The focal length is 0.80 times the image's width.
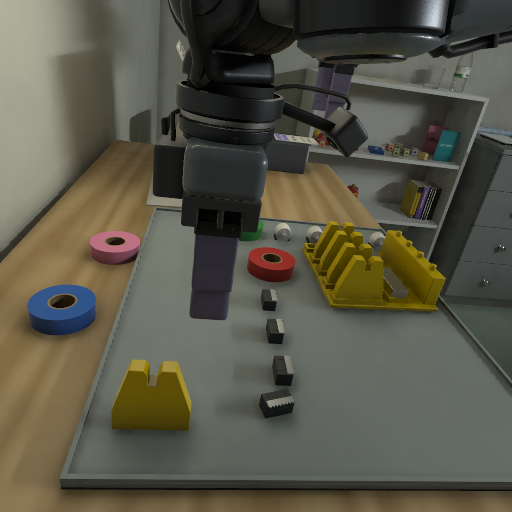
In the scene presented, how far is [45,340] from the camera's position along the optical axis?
41.3 centimetres

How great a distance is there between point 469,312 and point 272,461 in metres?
2.248

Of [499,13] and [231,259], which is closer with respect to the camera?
[499,13]

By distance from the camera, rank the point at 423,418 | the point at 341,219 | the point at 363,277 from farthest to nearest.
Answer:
1. the point at 341,219
2. the point at 363,277
3. the point at 423,418

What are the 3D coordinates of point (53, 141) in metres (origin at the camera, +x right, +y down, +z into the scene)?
(-0.348, -0.197, 0.714)

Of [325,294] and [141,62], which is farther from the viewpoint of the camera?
[141,62]

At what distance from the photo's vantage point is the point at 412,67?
6.895 feet

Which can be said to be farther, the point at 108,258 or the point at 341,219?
the point at 341,219

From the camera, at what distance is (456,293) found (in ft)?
7.338

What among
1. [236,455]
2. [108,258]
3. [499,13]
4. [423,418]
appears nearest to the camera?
[499,13]

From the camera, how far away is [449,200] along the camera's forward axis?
2.124 m

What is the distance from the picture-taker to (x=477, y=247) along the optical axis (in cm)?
210.9

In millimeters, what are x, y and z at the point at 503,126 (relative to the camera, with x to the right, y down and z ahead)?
(1362, -713, 2287)

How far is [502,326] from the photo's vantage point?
2.170 meters

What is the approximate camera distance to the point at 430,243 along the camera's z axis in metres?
2.251

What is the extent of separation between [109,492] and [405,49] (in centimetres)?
32.6

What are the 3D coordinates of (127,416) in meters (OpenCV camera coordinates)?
(-0.099, 0.124, 0.320)

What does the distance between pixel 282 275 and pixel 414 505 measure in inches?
11.99

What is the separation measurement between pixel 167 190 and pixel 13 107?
1.366 feet

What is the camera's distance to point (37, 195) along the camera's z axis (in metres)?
0.664

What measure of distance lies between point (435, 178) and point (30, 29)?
83.12 inches

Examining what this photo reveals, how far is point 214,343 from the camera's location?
43.2cm

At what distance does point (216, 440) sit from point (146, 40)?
164.4 centimetres
